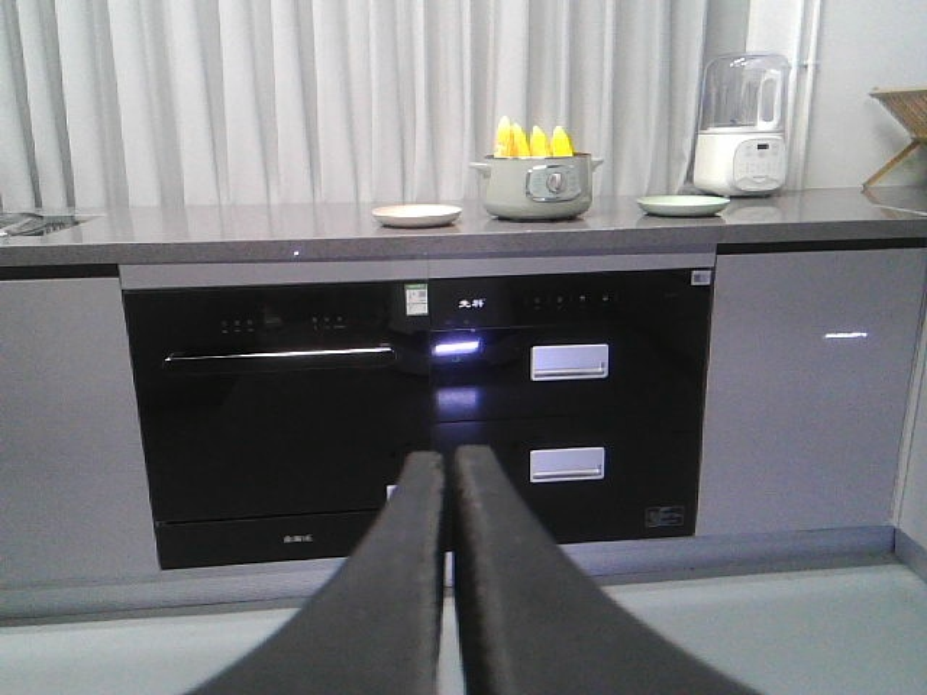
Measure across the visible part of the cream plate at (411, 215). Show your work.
True size ≈ 18.1 cm
Opposite edges: (372, 215), (459, 215)
Size in the image = 459 - 372 = 87 px
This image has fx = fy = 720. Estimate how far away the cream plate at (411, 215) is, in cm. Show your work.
Depth = focal length × true size / size in the image = 720 × 18.1 / 87 = 149.8 cm
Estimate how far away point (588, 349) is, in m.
1.503
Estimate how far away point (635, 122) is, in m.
2.013
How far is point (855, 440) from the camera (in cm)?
160.5
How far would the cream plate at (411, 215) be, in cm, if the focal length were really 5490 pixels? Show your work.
Depth = focal length × true size / size in the image = 5490 × 18.1 / 87 = 1142.2 cm
